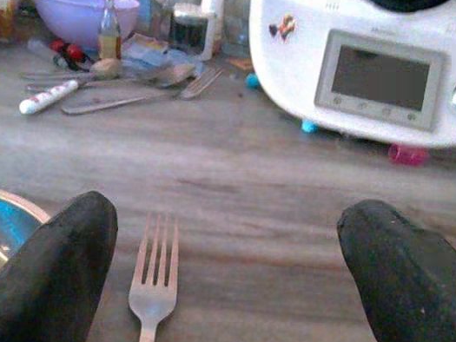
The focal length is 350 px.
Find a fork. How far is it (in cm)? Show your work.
Location: (151, 301)
Opposite edges: (129, 306), (169, 315)
Size in pixels = sqrt((169 - 129)^2 + (315 - 306)^2) = 41 px
Physical size ≈ 1.9 cm
Depth = focal length * physical size / size in pixels = 350 * 1.9 / 41 = 16.2 cm
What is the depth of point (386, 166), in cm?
33.2
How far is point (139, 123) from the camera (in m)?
0.325
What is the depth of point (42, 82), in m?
0.368
